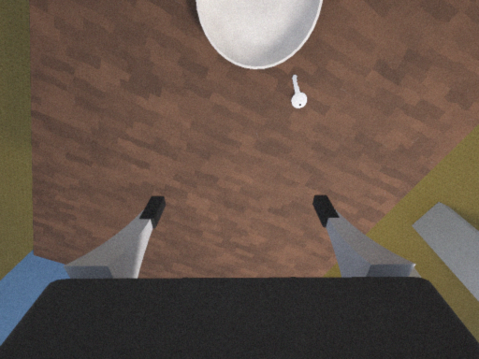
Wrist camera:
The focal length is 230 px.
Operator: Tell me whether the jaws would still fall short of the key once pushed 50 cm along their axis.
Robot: no
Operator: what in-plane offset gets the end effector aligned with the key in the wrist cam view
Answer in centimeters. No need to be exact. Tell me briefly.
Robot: About 9 cm right and 0 cm up.
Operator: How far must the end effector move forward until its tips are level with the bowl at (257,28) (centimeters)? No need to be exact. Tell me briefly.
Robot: Approx. 28 cm.
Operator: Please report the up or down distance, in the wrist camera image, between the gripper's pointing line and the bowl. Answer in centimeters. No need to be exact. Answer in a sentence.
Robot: Nudge it 9 cm up.
